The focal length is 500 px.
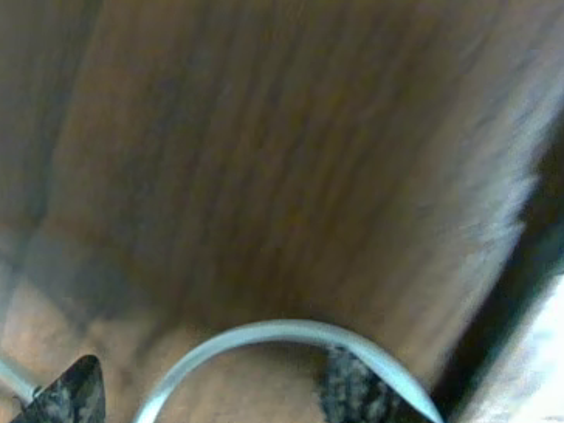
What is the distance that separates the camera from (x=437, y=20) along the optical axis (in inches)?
2.95

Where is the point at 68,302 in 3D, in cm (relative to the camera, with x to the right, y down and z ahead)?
(-4.9, 2.1, 10.9)

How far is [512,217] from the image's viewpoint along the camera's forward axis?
0.270 feet

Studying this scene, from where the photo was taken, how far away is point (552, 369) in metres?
0.09

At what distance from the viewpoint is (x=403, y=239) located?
0.09 meters

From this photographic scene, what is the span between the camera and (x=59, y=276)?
10.7 centimetres

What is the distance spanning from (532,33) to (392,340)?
0.176 feet

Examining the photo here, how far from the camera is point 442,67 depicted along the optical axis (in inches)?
3.03

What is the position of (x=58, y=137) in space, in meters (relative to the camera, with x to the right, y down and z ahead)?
(-0.044, -0.015, 0.094)

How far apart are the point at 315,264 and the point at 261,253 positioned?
0.01 meters

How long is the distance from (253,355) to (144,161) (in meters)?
0.04

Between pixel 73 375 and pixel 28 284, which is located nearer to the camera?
pixel 73 375

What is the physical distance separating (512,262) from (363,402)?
0.03 metres

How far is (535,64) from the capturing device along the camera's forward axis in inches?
2.94

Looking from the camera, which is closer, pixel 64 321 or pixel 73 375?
pixel 73 375

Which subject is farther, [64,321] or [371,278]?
[64,321]

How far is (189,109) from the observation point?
87 millimetres

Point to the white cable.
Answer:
(250, 330)
